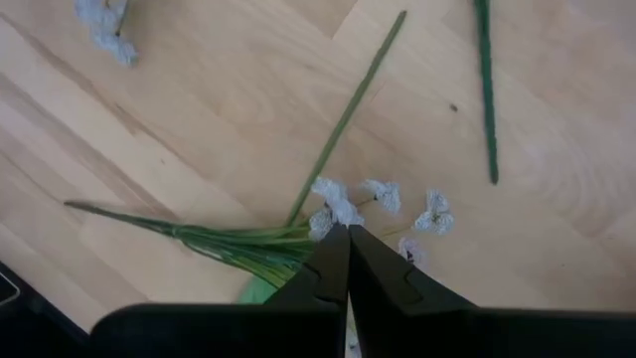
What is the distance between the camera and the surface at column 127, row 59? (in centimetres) 23.6 cm, roughly.
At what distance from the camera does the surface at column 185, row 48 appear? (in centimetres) The surface at column 185, row 48 sits about 23.7 cm away.
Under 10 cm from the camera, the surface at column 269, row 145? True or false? false
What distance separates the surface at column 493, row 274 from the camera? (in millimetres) I'd estimate 225 mm.
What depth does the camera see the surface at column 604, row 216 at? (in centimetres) The surface at column 604, row 216 sits about 20.1 cm away.
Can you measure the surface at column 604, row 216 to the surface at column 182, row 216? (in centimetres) Straight line: 30.4 cm.
